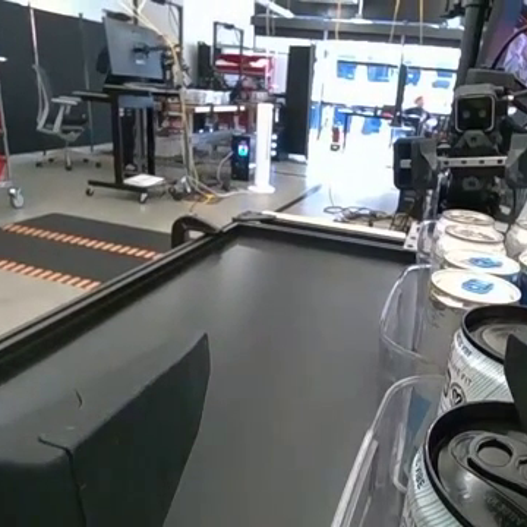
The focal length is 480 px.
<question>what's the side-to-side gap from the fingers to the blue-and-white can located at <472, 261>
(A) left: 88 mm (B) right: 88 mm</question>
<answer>(B)</answer>
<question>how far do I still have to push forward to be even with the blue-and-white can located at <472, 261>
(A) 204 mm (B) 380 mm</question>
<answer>(A)</answer>
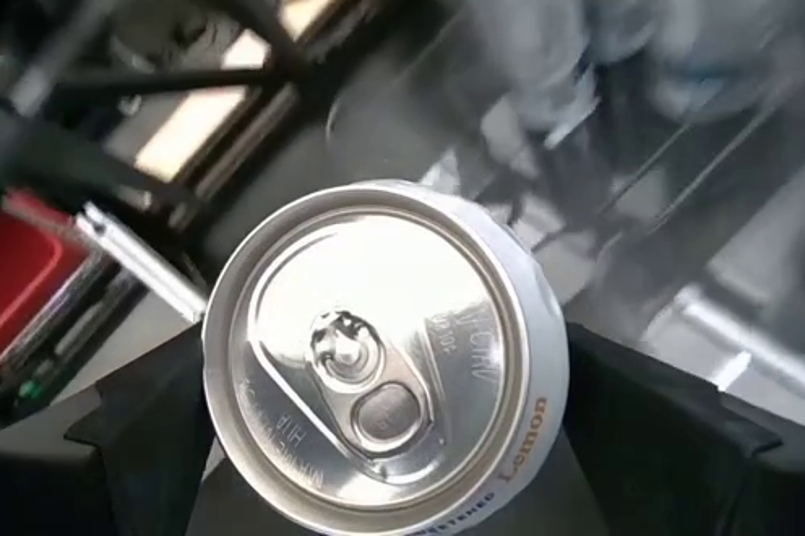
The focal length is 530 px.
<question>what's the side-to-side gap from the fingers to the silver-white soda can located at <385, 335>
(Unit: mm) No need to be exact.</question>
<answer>Left: 3 mm.</answer>
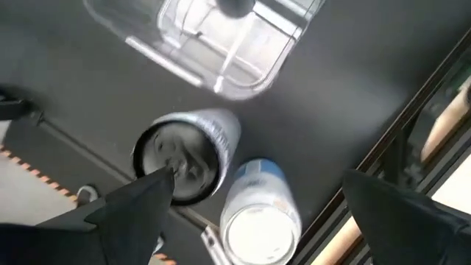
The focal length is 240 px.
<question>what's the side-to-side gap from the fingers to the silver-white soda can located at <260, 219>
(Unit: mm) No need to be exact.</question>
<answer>Right: 8 mm.</answer>
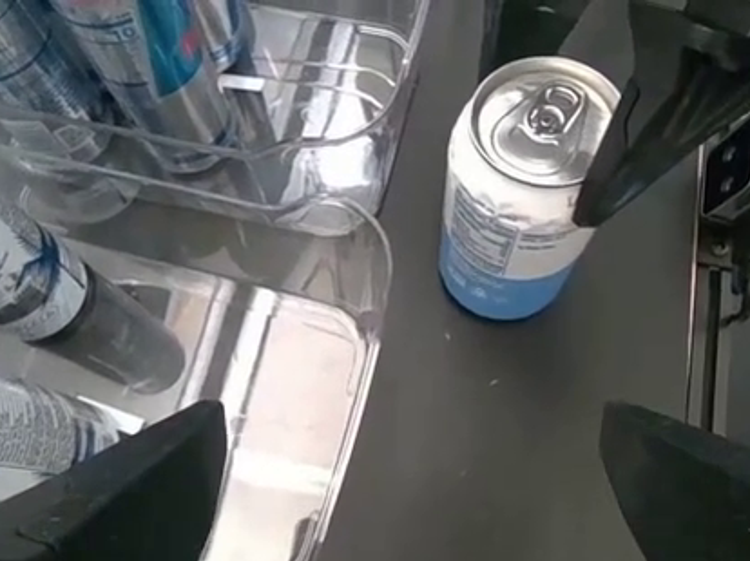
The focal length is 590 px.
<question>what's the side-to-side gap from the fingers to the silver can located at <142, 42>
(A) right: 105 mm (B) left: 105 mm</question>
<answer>(B)</answer>
